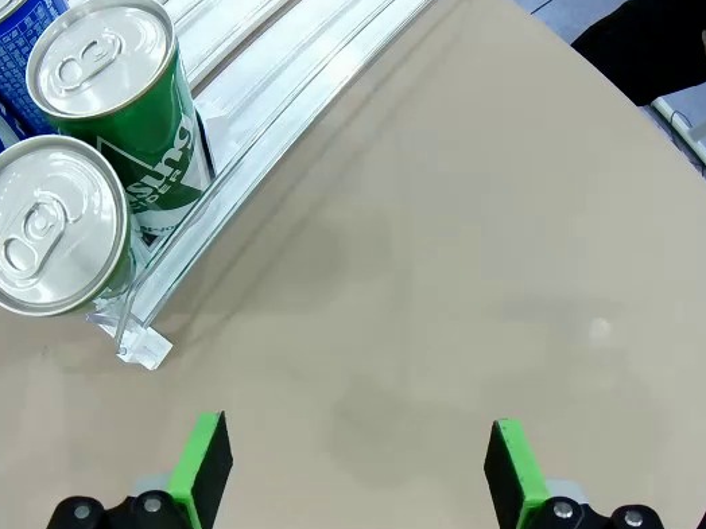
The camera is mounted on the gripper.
pixel (363, 171) depth from viewpoint ... 285 mm
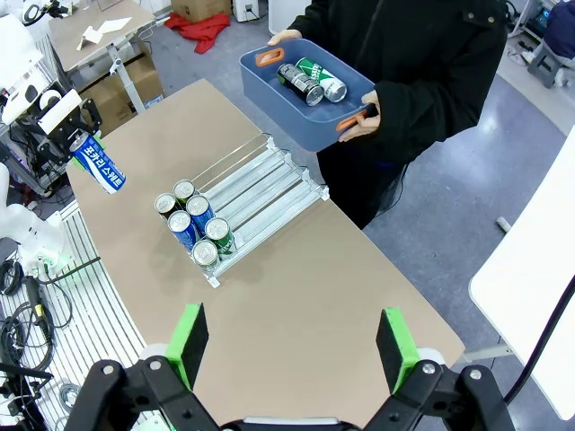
pixel (438, 211) depth from viewpoint ... 1832 mm
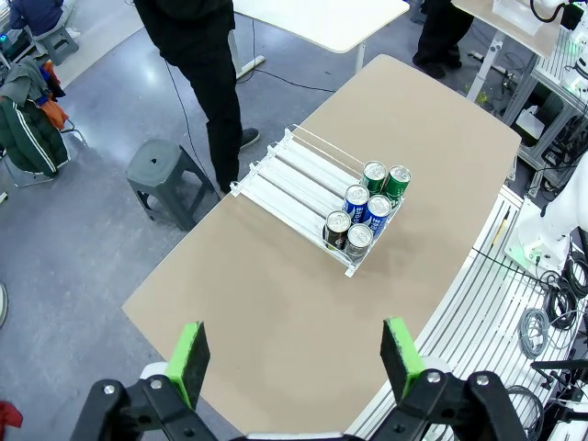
pixel (214, 186) depth from viewpoint ... 1886 mm
